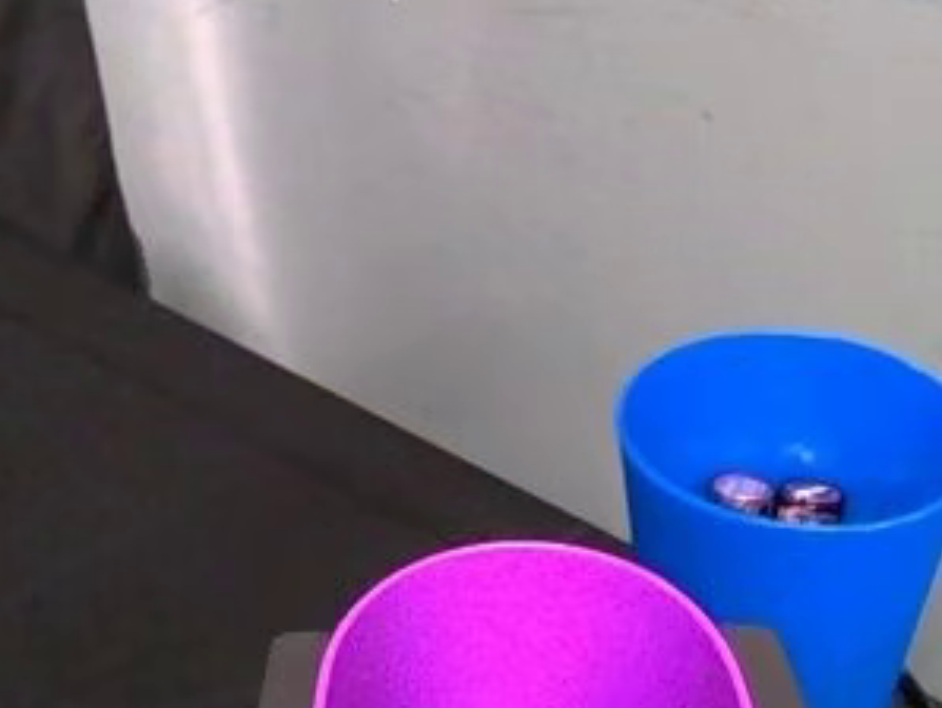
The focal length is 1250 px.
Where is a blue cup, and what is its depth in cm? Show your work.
Location: (848, 608)
Edges: (623, 469), (933, 579)
Span in pixels = √((933 - 623)² + (579 - 469)²) = 329 px
Real span ≈ 5.4 cm
Depth = focal length × real span / span in pixels = 1250 × 5.4 / 329 = 20.5 cm
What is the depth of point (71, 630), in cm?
43.2
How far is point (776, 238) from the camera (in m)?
0.691
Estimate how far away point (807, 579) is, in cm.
20.2
